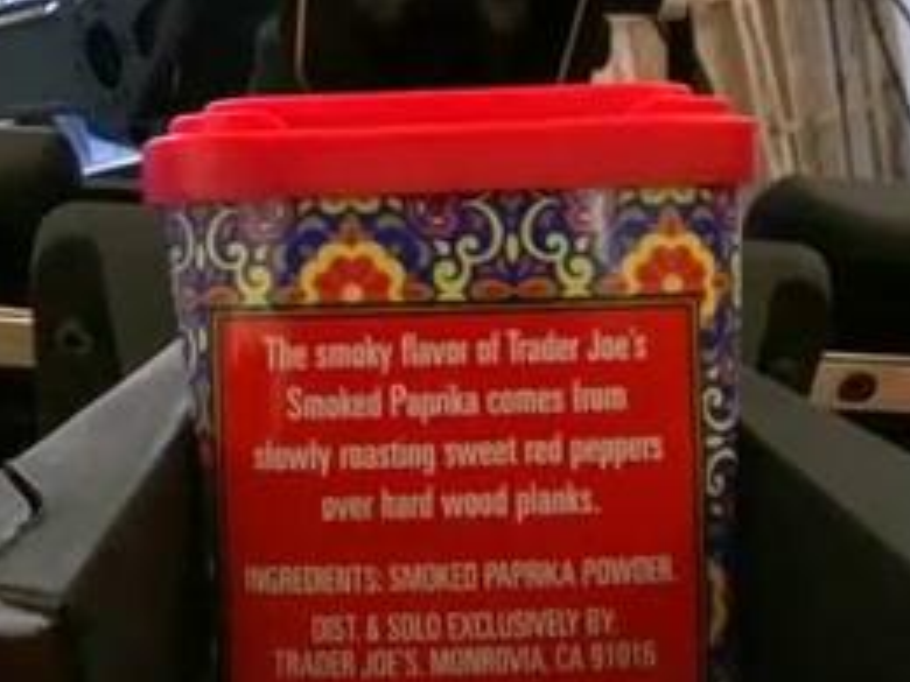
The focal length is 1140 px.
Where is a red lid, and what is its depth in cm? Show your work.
Position in the image: (596, 134)
Opposite edges: (143, 152), (752, 132)
Size in the image = sqrt((752 - 143)^2 + (152 - 132)^2) = 609 px
Real size ≈ 4.4 cm
Distance from the camera = focal length * real size / size in the image = 1140 * 4.4 / 609 = 8.2 cm
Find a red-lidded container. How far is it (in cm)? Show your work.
Position in the image: (456, 250)
Opposite edges: (201, 444), (733, 444)
Size in the image = 733 - 201 = 532 px
Real size ≈ 3.9 cm
Distance from the camera = focal length * real size / size in the image = 1140 * 3.9 / 532 = 8.4 cm
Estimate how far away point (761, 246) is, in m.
0.162
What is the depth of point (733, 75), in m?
3.784
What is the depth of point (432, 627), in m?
0.082
